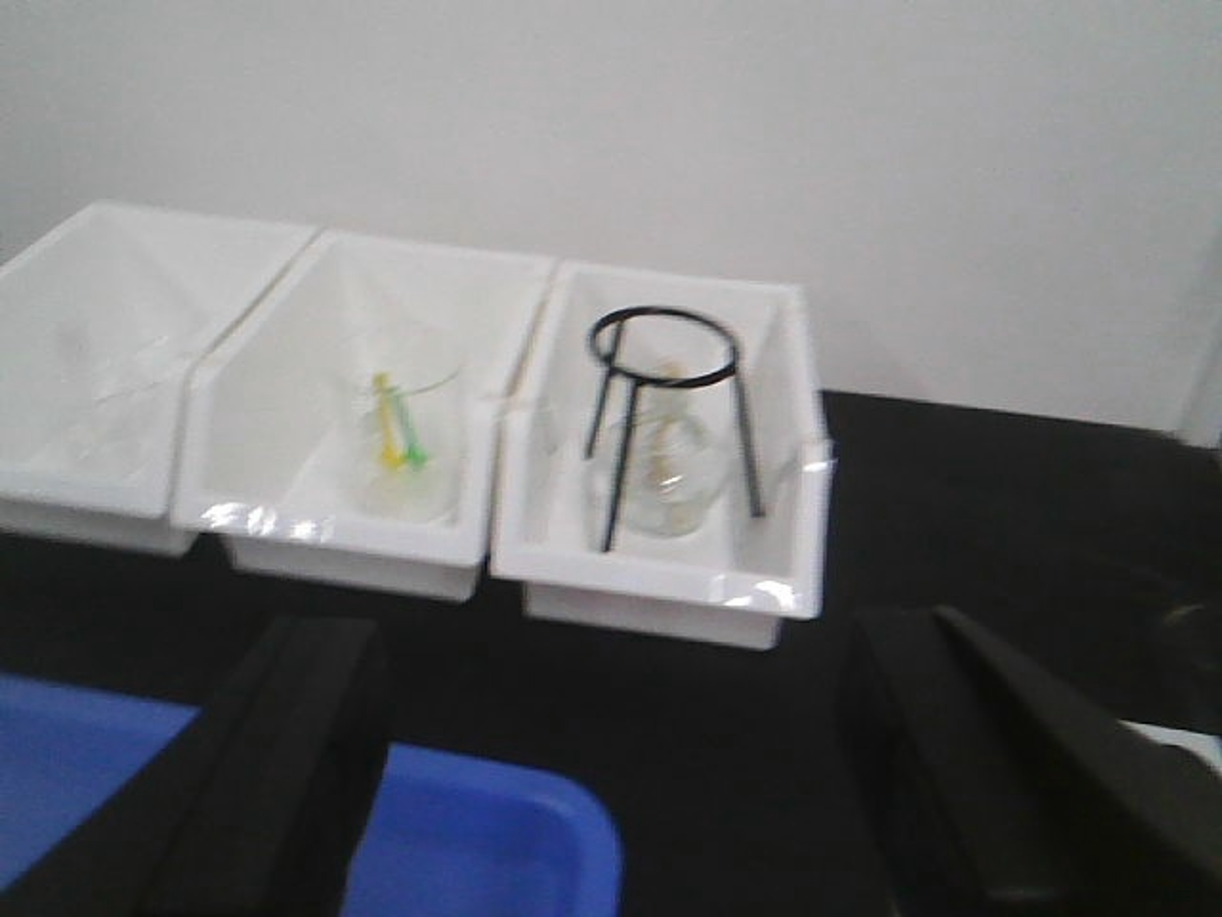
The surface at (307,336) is 76 millimetres above the table.
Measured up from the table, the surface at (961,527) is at 0 millimetres.
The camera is 377 millimetres above the table.
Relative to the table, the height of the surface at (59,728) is 28 millimetres.
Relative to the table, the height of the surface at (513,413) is 111 millimetres.
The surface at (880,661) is 302 millimetres above the table.
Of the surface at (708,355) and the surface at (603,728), the surface at (708,355) is higher.
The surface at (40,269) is 100 millimetres above the table.
